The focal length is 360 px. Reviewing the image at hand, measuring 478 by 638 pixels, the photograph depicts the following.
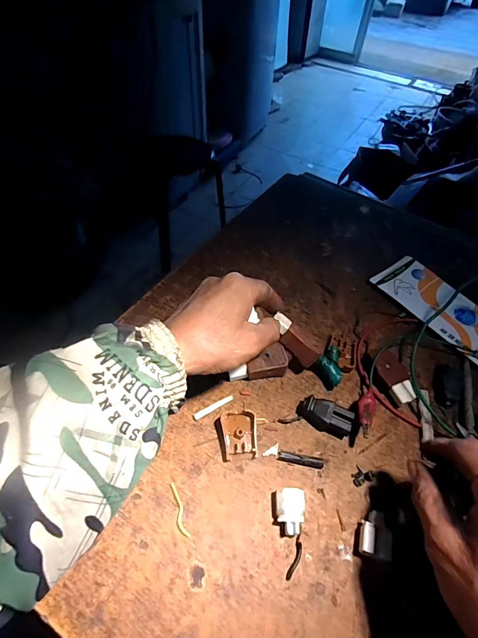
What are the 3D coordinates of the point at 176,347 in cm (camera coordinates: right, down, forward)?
(-4.5, 2.1, 26.1)

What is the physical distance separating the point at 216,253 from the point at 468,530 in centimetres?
36.5

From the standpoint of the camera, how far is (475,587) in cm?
18.7

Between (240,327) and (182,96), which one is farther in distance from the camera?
(182,96)

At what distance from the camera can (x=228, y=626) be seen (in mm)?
245

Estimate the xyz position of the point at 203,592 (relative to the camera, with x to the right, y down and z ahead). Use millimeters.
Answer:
(-25, 193, 254)

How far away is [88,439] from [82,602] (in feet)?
0.377

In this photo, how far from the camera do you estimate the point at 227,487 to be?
29.8 cm

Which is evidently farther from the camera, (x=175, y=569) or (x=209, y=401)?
(x=209, y=401)

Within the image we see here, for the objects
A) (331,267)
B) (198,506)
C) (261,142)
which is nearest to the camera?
(198,506)

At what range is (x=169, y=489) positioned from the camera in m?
0.293

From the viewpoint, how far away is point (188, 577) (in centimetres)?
25.9

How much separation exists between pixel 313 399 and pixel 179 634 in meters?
0.197

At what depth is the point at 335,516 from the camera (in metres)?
0.292

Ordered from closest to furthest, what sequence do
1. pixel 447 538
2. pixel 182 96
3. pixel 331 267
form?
pixel 447 538
pixel 331 267
pixel 182 96

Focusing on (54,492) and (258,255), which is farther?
(258,255)

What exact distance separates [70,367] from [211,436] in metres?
0.142

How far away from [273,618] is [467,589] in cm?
13.0

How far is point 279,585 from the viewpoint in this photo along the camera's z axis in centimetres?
26.1

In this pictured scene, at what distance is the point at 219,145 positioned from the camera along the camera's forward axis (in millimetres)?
2103

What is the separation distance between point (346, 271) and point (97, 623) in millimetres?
412

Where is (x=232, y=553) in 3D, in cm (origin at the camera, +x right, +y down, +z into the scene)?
(-0.5, 17.5, 27.0)

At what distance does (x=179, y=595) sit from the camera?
252 millimetres
